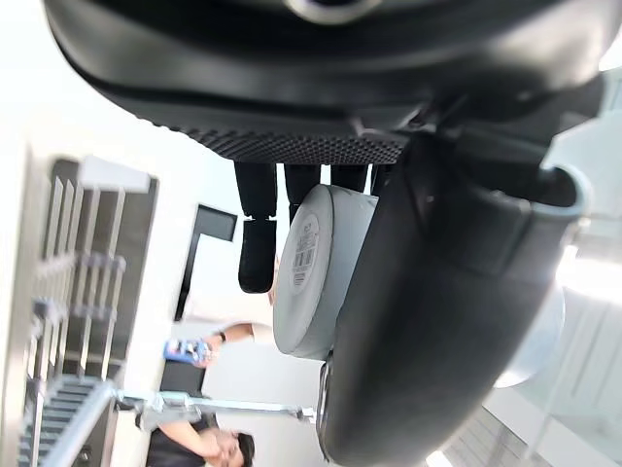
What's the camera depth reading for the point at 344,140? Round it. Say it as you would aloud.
Three inches.
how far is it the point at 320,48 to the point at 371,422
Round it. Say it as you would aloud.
Three inches.
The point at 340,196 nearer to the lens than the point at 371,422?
Nope.
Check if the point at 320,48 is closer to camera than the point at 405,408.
Yep.
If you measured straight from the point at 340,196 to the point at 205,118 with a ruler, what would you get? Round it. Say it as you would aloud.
Two inches.
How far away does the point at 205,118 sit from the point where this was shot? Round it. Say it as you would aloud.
Two inches.
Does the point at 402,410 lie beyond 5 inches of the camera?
Nope.
